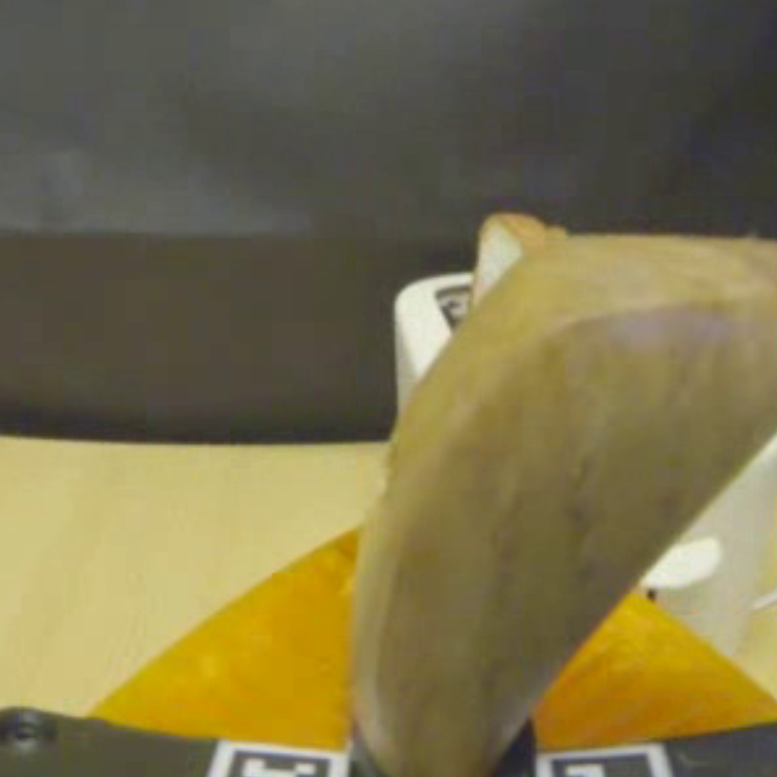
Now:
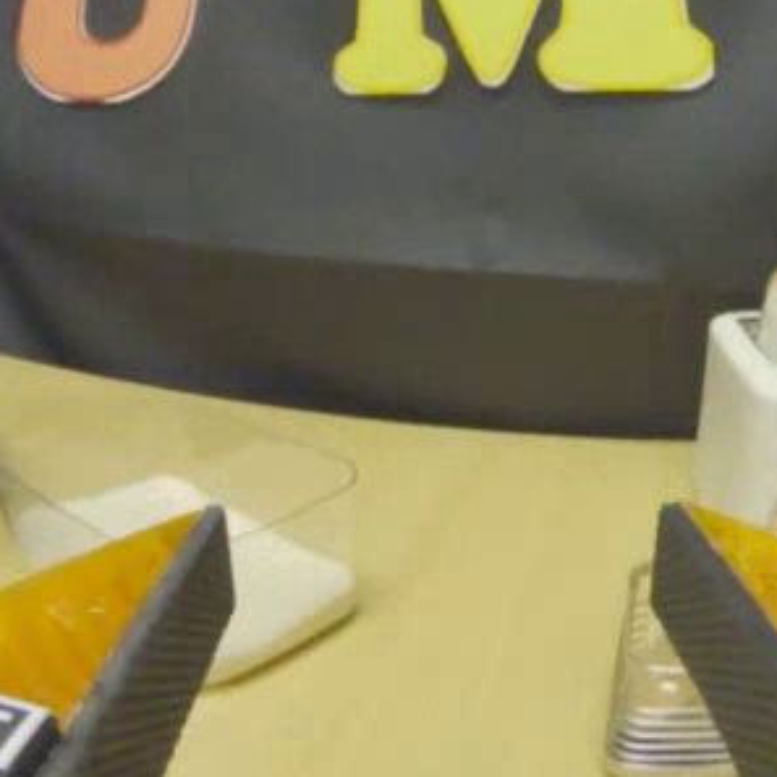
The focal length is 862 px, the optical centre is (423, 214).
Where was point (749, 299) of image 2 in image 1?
[453, 258]
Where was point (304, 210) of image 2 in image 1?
out of view
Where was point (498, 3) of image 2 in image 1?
out of view
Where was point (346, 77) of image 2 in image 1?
out of view
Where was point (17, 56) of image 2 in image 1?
out of view
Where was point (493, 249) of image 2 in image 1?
[71, 196]
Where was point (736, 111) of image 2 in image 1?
out of view
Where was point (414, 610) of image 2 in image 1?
out of view
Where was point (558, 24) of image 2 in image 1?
out of view
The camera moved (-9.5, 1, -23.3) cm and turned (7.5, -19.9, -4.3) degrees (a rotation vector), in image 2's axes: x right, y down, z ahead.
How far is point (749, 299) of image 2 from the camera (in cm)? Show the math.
Match in image 1: (453, 258)
Lens distortion: too large to triangulate
Depth by eye ≈ 68.0 cm
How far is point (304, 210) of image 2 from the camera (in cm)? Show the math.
Match in image 1: out of view, so can't triangulate
Depth by eye ≈ 82.4 cm
